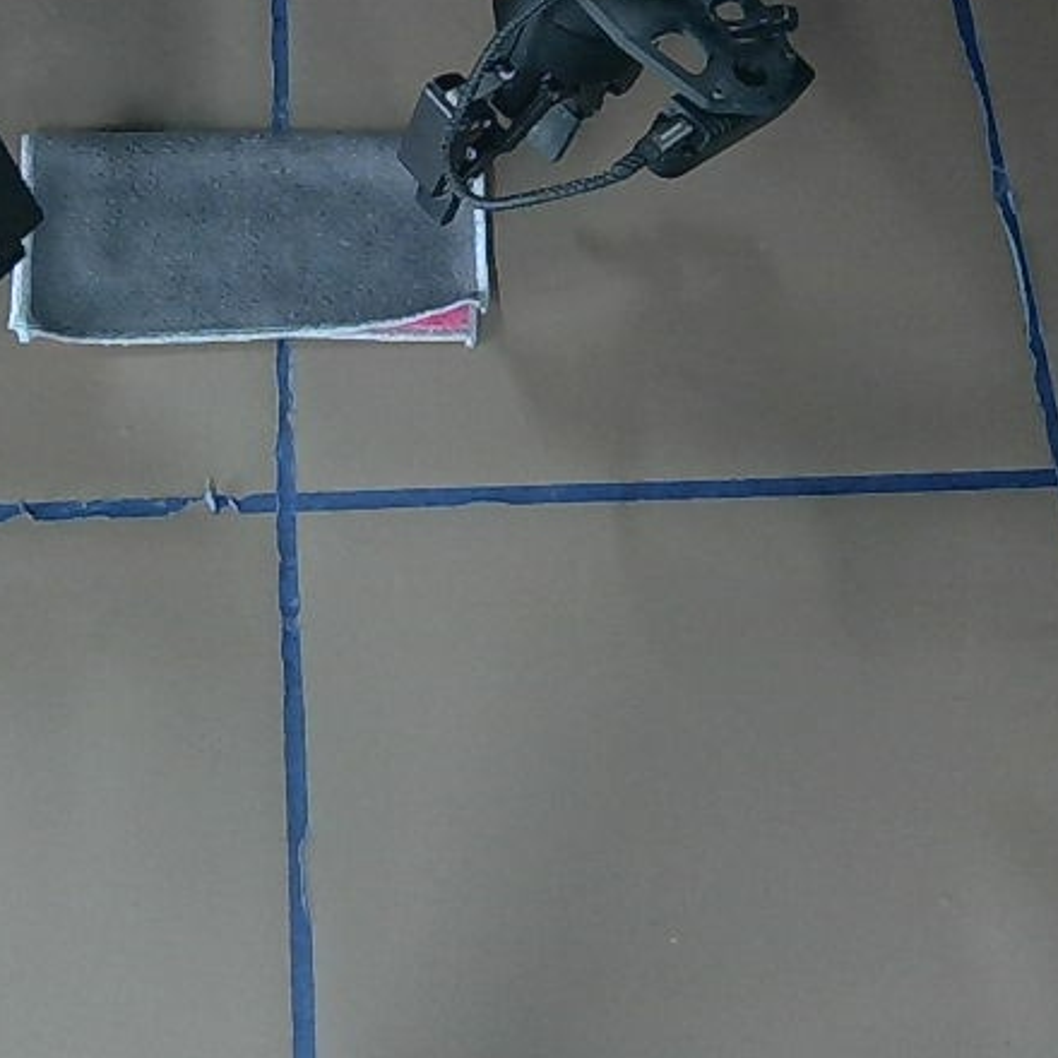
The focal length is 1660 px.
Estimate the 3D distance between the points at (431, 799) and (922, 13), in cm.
53.2
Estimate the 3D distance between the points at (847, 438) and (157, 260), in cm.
37.3
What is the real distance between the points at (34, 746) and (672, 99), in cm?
42.0
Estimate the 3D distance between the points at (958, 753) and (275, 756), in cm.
32.8
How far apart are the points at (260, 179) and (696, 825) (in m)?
0.395
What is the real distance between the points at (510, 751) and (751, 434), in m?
0.208
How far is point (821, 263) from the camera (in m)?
0.904
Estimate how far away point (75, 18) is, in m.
0.946
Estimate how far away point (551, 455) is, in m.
0.849
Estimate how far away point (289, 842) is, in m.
0.769
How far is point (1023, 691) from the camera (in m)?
0.812
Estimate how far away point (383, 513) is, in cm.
83.5
